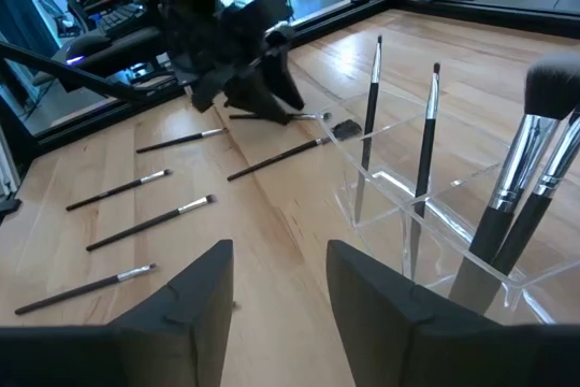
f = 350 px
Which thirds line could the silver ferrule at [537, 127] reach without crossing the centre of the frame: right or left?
Right

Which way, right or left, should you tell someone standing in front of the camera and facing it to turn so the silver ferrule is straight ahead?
Left

